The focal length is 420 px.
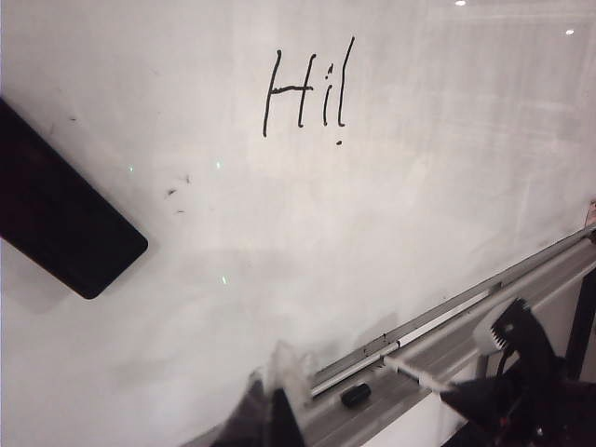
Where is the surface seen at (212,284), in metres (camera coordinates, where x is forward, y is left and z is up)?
(0.333, 0.073, -0.047)

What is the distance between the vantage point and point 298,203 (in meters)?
0.369

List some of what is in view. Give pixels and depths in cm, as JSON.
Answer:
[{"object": "whiteboard", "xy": [278, 232], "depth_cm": 36.3}]

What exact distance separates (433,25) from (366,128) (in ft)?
0.425

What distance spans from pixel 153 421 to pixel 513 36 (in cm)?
57.5

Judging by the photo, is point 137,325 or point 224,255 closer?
point 137,325

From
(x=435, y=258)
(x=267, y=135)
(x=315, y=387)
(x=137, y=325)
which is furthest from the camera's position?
(x=435, y=258)

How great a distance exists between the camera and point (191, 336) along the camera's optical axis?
33.3 cm

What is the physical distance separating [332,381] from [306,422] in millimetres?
51

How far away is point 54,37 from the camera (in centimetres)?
22.2

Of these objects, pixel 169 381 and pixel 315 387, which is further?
pixel 315 387

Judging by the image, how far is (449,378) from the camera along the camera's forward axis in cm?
51.0

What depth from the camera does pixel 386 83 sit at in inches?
15.77

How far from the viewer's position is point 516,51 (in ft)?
1.780

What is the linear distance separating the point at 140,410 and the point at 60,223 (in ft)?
0.552

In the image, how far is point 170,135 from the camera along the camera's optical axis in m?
0.278

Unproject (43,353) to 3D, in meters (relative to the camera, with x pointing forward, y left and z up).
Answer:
(0.263, 0.163, -0.080)

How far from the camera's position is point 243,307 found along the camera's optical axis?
360 mm
